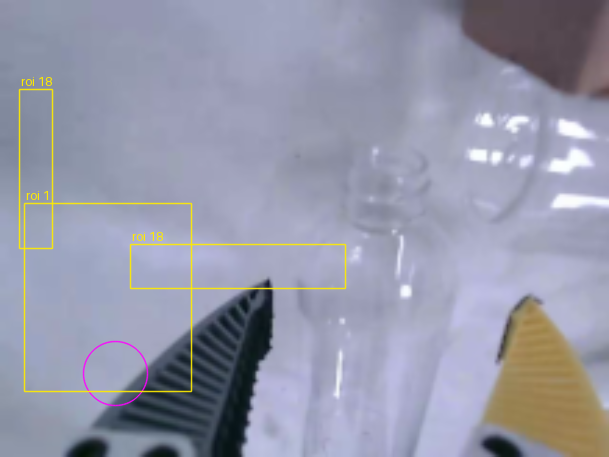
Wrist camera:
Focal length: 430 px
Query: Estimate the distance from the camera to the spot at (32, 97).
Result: 0.112 m, roughly.
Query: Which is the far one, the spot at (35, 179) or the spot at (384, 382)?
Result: The spot at (384, 382), it's more distant.
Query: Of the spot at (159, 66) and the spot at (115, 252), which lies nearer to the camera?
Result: That would be the spot at (159, 66).
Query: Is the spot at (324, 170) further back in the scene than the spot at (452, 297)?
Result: nope
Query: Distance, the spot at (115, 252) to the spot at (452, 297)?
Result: I get 0.111 m.
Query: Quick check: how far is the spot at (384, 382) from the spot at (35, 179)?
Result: About 0.136 m, straight-line.
